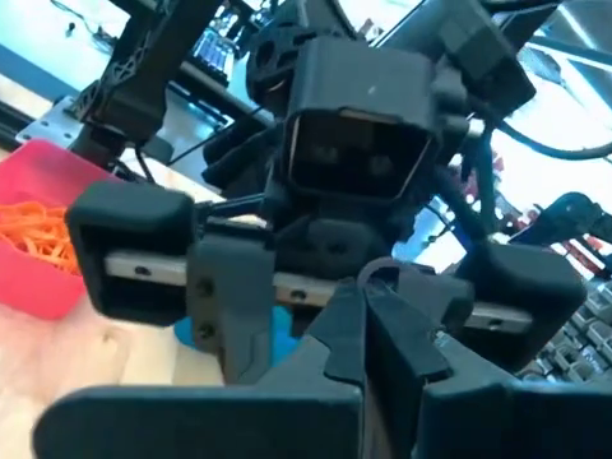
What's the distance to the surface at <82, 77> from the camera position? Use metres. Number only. 2.799
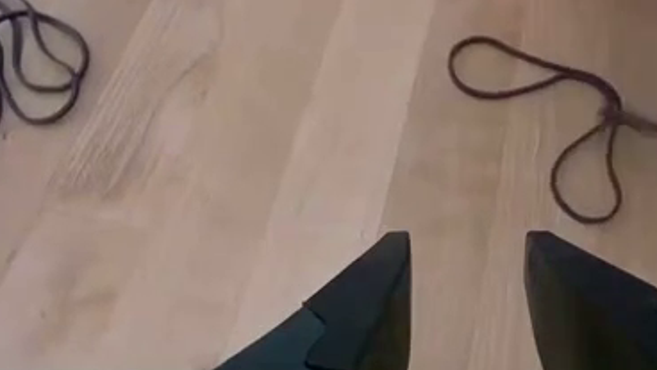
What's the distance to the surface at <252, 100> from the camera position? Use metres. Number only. 0.279
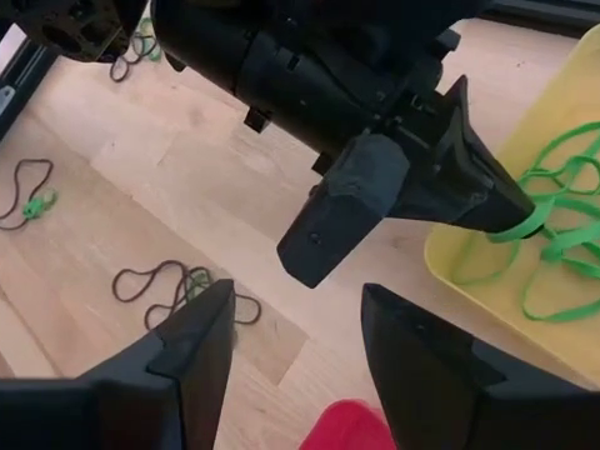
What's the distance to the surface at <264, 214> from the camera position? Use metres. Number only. 0.369
